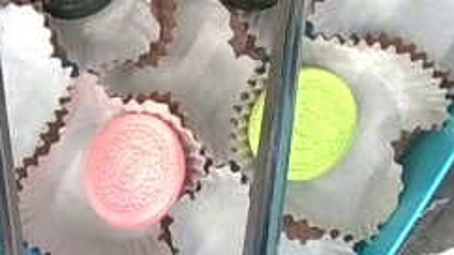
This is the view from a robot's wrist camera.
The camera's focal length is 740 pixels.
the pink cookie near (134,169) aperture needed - 1.5 inches
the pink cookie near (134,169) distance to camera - 11.2 inches
